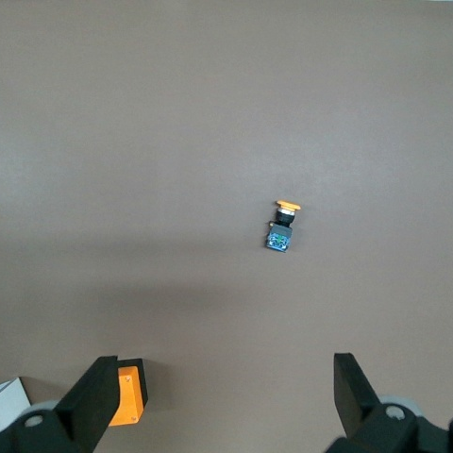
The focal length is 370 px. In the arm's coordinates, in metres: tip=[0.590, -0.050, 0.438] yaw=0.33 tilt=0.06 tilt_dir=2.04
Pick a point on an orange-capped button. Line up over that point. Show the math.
Orange-capped button: at (279, 230)
Spot straight below the gripper: (243, 249)
Gap right in the picture ≈ 0.058 m
Gap up in the picture ≈ 0.032 m
Picture right, in the arm's axes = (cos(yaw), sin(yaw)) = (cos(0.33), sin(0.33)) = (0.946, 0.324)
Picture up, in the arm's axes = (-sin(yaw), cos(yaw)) = (-0.324, 0.946)
Move = gap right · picture right + gap up · picture up = 0.058 · (0.946, 0.324) + 0.032 · (-0.324, 0.946) = (0.044, 0.049) m
Goal = tip + move = (0.590, -0.050) + (0.044, 0.049) = (0.634, -0.001) m
Length of the move = √(0.044² + 0.049²) = 0.066 m
Lined up before moving (within 0.02 m)? 0.066 ≥ 0.02, so no
